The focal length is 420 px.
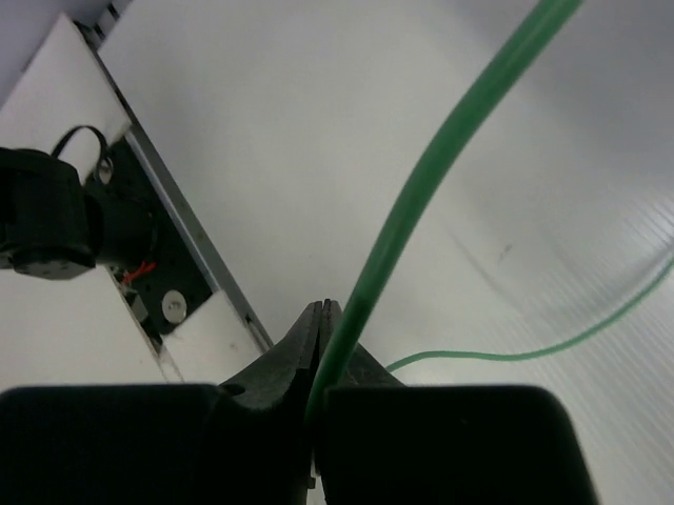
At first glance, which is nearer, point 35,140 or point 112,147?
point 112,147

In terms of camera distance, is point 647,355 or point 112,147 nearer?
point 647,355

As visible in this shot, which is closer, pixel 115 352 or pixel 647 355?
pixel 647 355

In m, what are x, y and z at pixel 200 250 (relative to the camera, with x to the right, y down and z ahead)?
(-0.124, -0.004, 0.374)

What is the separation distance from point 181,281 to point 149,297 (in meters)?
0.044

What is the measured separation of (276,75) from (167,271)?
0.201 meters

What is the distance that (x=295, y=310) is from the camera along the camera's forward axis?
33.0cm

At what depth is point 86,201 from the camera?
13.09 inches

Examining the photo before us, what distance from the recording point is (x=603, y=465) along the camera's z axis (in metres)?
0.239

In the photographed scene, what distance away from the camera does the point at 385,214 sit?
0.299 meters

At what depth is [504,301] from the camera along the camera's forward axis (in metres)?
0.264

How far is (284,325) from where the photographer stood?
33.4 cm

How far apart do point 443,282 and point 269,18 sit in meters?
0.261

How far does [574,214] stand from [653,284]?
0.057 meters

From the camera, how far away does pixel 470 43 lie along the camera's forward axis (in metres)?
0.276

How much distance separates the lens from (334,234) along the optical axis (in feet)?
1.038

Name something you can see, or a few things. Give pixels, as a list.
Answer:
- cable [442,137]

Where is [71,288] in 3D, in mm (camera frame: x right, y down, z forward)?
(-294, 36, 452)
